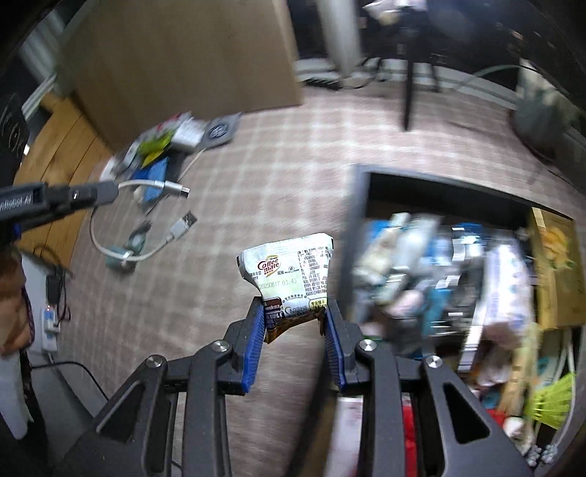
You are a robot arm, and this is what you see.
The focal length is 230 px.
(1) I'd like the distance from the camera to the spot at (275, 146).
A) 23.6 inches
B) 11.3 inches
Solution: B
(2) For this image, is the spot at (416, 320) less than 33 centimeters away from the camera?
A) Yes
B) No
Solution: A
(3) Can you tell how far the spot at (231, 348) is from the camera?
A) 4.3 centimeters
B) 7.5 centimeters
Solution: B
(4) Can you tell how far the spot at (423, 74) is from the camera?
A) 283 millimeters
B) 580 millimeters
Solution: A
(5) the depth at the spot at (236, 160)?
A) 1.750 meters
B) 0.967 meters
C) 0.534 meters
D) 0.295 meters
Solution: D
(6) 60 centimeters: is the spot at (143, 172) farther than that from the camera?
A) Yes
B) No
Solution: B
